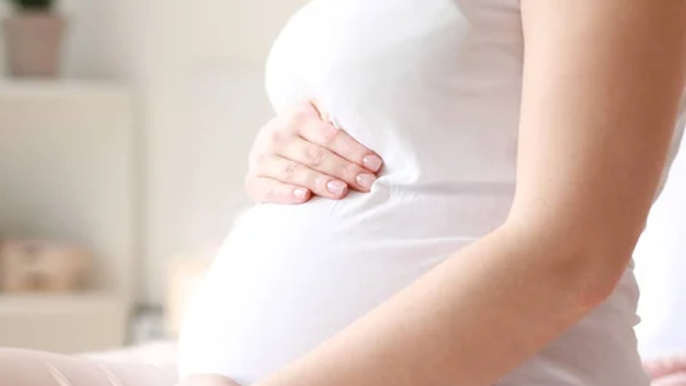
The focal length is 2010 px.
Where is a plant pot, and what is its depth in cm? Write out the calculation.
Pixel: (35, 43)
Opposite edges: (34, 77), (35, 11)
Span in pixels = √((35 − 34)² + (77 − 11)²) = 66 px
Physical span ≈ 9.0 cm
Depth = focal length × physical span / span in pixels = 2010 × 9.0 / 66 = 274.1 cm
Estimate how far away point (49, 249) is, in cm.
280.9
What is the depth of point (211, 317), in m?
1.253
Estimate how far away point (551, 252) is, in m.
1.091
